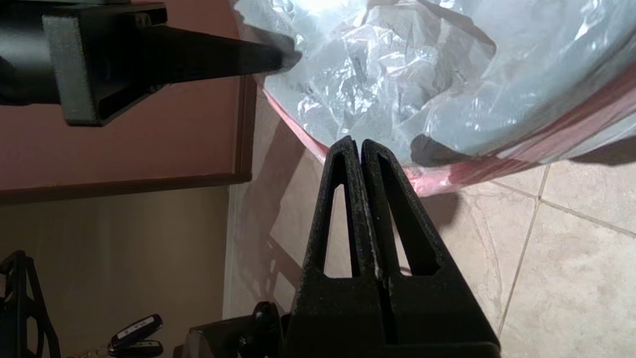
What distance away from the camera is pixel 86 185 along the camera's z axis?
2.462ft

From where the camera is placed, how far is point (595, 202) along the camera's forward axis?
1.108ft

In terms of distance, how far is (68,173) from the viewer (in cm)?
73.6

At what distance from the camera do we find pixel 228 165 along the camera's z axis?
2.945ft

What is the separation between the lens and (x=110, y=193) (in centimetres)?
77.9

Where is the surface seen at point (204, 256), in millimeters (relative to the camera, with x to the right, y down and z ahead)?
(-287, 195, 1034)

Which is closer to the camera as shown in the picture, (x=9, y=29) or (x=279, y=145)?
(x=9, y=29)

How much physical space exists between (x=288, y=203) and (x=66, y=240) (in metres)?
0.520

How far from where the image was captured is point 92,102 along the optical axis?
0.180 m

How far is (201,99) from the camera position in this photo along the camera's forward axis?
82.8 cm

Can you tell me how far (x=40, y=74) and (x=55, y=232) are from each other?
0.829 meters

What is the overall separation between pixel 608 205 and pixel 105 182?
0.781 meters

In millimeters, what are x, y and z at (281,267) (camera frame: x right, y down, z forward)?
(-71, 174, 809)

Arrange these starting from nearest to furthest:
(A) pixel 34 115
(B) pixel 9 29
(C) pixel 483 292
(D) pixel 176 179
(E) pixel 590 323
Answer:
(B) pixel 9 29
(E) pixel 590 323
(C) pixel 483 292
(A) pixel 34 115
(D) pixel 176 179

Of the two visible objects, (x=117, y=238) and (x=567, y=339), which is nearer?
(x=567, y=339)

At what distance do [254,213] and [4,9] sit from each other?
718mm

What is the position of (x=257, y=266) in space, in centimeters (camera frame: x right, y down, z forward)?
(-13.3, 19.3, 90.2)

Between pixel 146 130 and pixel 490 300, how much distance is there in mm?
668

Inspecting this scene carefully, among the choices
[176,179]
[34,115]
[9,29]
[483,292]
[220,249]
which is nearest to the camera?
[9,29]

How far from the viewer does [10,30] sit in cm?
19.4

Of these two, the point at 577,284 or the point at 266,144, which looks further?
the point at 266,144

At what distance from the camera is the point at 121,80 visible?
0.204 m

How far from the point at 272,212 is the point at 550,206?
55.6 centimetres
